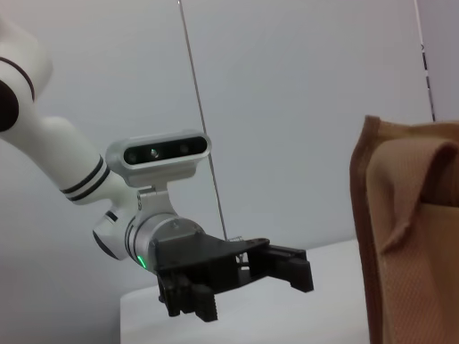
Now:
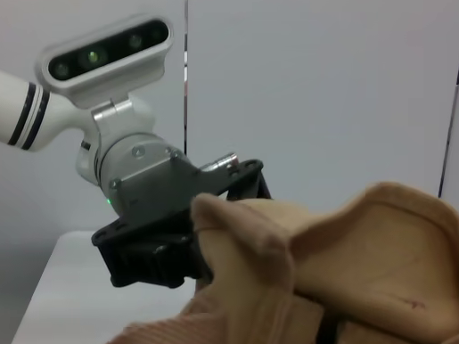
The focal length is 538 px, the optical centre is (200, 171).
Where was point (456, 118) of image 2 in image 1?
[438, 116]
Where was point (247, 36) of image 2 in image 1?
[248, 85]
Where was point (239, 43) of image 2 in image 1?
[243, 91]
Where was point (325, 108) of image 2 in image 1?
[328, 131]
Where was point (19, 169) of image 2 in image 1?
[73, 241]
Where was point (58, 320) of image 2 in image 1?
[154, 342]
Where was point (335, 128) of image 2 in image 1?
[341, 147]
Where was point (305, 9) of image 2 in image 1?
[290, 54]
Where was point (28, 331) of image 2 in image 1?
out of view
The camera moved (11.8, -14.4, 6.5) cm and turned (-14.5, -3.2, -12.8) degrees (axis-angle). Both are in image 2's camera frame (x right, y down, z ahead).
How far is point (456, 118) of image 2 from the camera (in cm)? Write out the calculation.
Same point in image 1: (438, 116)
Lens distortion: small
Without the rotation = (438, 116) rotated by (14.5, 3.2, 12.8) degrees = (510, 33)
Shift in y = 33 - 118 = -85 px
Pixels from centre = 33 - 171 = -138 px
Depth = (focal length * move down - pixels from centre * move ahead) / shift = (538 * (-14.4) - (-138) * 6.5) / (-85) = (-7747.2 - (-897)) / (-85) = -6850.2 / (-85) = 80.6 cm
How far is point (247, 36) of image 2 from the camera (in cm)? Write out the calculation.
Same point in image 1: (248, 85)
Lens distortion: small
Without the rotation = (248, 85) rotated by (14.5, 3.2, 12.8) degrees = (319, -46)
Shift in y = -46 - 36 = -82 px
Pixels from centre = -46 - 171 = -217 px
Depth = (focal length * move down - pixels from centre * move ahead) / shift = (538 * (-14.4) - (-217) * 6.5) / (-82) = (-7747.2 - (-1410.5)) / (-82) = -6336.7 / (-82) = 77.3 cm
